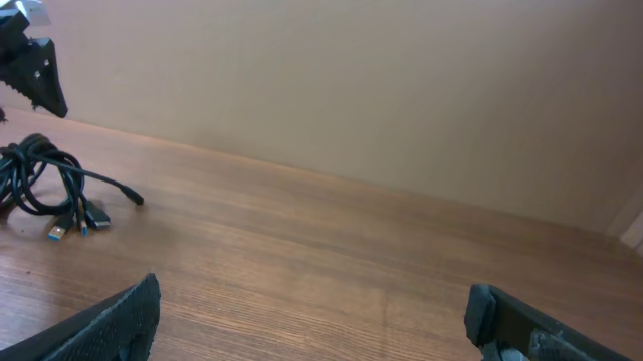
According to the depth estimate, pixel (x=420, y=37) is 20.6 in from the camera.
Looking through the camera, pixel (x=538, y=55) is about 20.2 in away.
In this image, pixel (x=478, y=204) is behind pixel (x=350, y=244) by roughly 7.3 in.
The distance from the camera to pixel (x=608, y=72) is 20.1 in.
